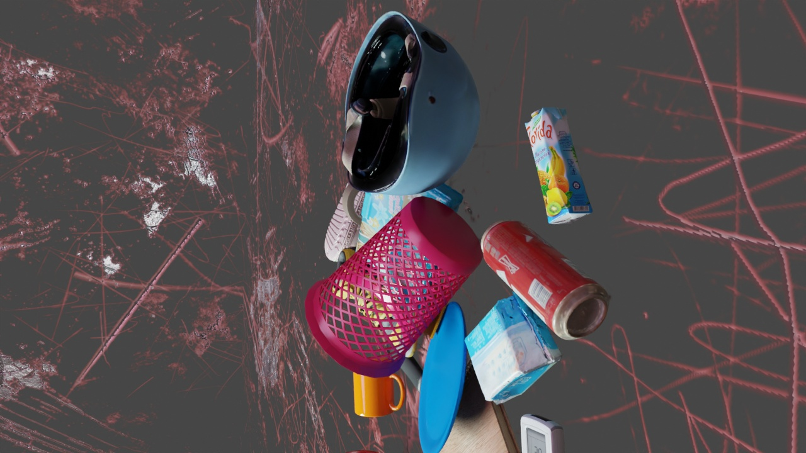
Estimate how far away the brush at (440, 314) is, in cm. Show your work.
Edges: (452, 294), (425, 337)
Physical size across the line of sight ≈ 8.0 cm
Size in pixels = sqrt((452 - 425)^2 + (337 - 294)^2) = 51 px
Focal length ≈ 580 px
Distance = focal length * physical size / size in pixels = 580 * 8.0 / 51 = 91.0 cm
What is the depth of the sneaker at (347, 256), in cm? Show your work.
Edges: (345, 248), (407, 357)
Physical size across the line of sight ≈ 22.9 cm
Size in pixels = sqrt((407 - 345)^2 + (357 - 248)^2) = 125 px
Distance = focal length * physical size / size in pixels = 580 * 22.9 / 125 = 106.3 cm
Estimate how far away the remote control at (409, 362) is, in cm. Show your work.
Edges: (413, 344), (420, 390)
Physical size across the line of sight ≈ 8.5 cm
Size in pixels = sqrt((420 - 413)^2 + (390 - 344)^2) = 47 px
Distance = focal length * physical size / size in pixels = 580 * 8.5 / 47 = 104.9 cm
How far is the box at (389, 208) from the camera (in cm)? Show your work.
Edges: (357, 236), (462, 194)
Physical size across the line of sight ≈ 18.5 cm
Size in pixels = sqrt((462 - 357)^2 + (236 - 194)^2) = 113 px
Distance = focal length * physical size / size in pixels = 580 * 18.5 / 113 = 95.0 cm
